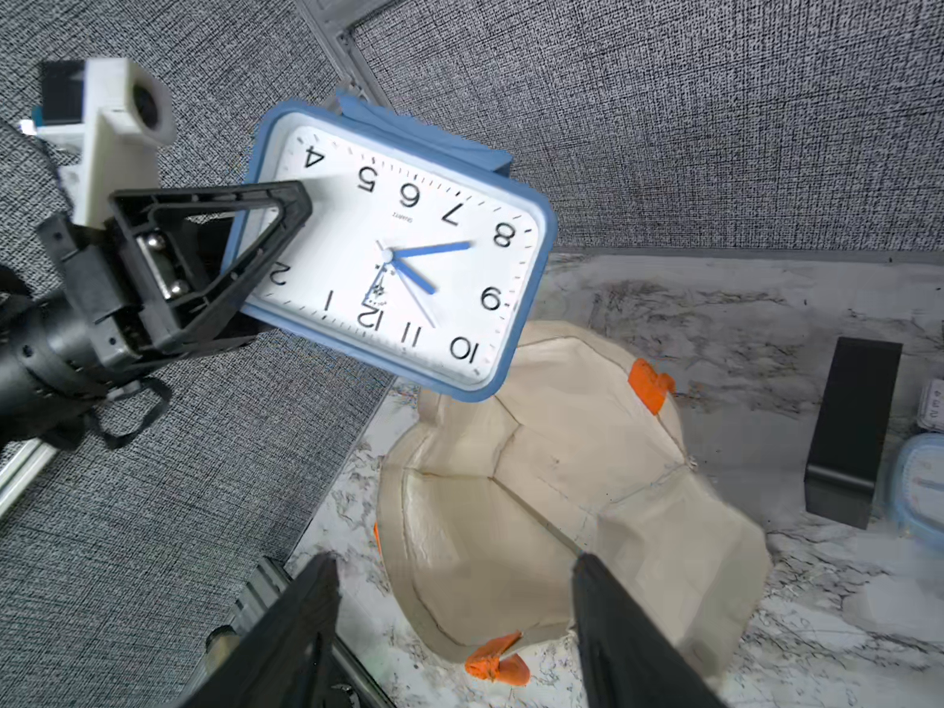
Operator: If we cropped this photo down to only its left half, would the black block at (851, 426) still be in it?
Robot: No.
Operator: Would the black block at (851, 426) be cut away before the middle if you cropped the photo bit by bit from its left side?
Robot: No.
